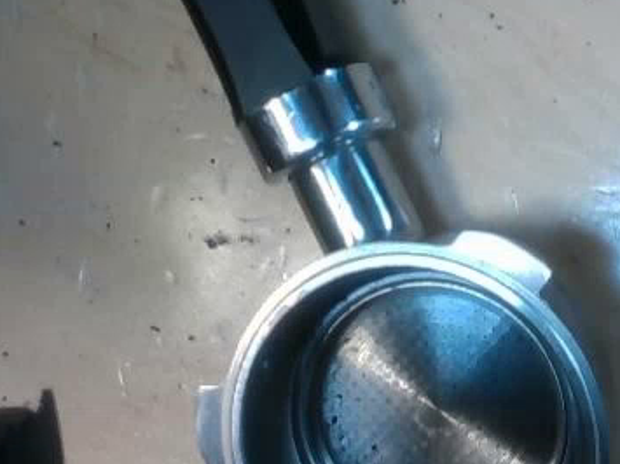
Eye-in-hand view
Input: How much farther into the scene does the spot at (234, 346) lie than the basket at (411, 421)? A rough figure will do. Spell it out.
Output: four centimetres
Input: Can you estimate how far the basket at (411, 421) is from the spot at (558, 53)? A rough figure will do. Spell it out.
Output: seven centimetres
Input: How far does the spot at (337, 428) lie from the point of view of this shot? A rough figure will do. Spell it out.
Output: eighteen centimetres
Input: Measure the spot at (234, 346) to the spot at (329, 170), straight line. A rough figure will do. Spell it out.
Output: five centimetres
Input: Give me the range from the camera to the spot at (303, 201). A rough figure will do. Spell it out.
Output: nineteen centimetres
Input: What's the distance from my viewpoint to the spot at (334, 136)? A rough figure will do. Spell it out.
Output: eighteen centimetres
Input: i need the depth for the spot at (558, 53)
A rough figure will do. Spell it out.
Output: eighteen centimetres
